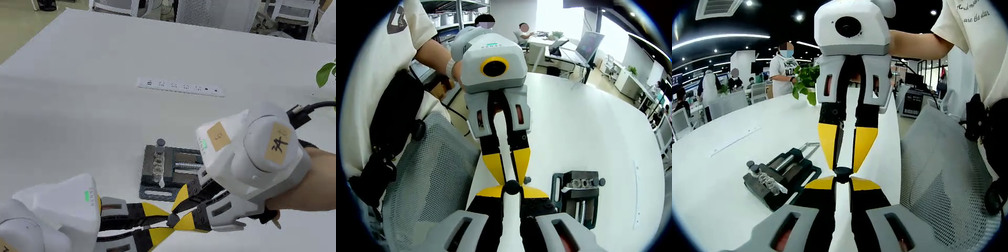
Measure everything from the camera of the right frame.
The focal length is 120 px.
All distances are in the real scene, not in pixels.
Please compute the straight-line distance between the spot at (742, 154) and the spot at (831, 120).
379 mm.
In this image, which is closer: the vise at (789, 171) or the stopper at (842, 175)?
The stopper.
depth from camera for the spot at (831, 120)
122 mm.
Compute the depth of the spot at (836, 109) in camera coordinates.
122 mm.
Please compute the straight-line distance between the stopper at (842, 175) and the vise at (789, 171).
168 mm.
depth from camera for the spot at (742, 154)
304 mm.
